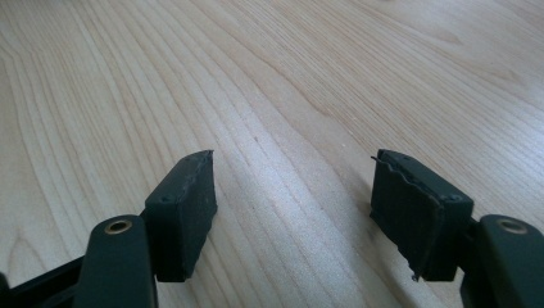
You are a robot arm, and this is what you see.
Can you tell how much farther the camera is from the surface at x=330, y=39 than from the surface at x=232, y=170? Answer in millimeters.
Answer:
41 mm
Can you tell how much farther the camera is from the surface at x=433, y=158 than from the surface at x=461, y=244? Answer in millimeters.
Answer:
53 mm
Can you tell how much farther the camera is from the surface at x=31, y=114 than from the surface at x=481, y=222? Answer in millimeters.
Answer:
70 mm
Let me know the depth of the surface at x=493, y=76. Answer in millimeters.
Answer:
141 mm
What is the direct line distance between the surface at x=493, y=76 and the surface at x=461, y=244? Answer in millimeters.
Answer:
120 mm
